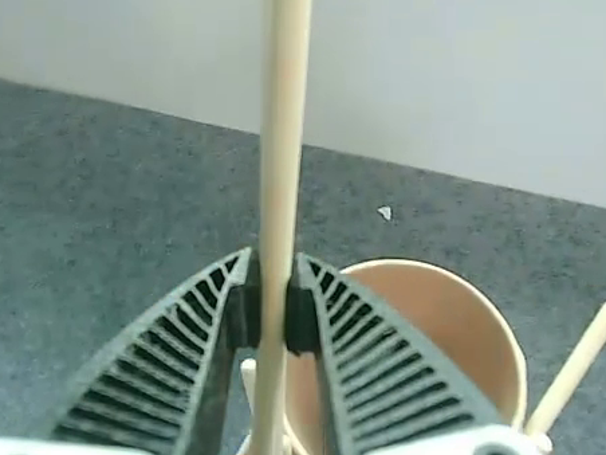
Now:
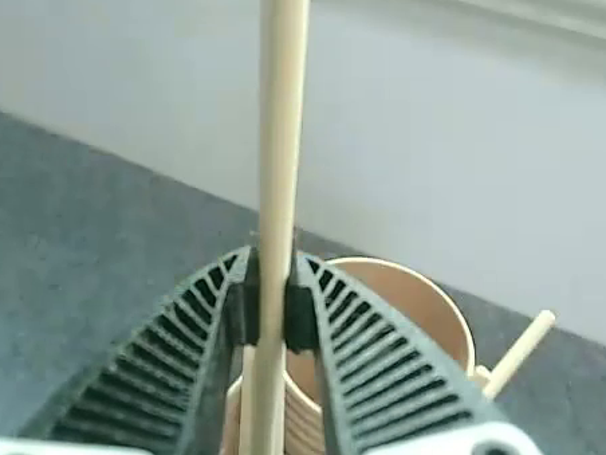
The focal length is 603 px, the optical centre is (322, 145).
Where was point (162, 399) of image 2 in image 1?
on the gripper
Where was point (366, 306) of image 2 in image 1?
on the gripper
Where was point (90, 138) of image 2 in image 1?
[77, 90]
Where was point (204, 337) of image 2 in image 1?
on the gripper
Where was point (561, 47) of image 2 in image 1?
out of view
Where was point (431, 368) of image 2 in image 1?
on the gripper
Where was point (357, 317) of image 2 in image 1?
on the gripper
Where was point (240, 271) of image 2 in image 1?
on the gripper
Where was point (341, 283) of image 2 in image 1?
on the gripper
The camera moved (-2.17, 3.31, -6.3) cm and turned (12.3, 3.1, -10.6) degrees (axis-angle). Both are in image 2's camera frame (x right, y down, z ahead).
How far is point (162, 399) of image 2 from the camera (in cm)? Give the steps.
Match in image 1: it moves with the camera, so can't triangulate
Estimated depth: about 8.5 cm
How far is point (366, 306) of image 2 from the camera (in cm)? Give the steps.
Match in image 1: it moves with the camera, so can't triangulate
Estimated depth: about 10.6 cm
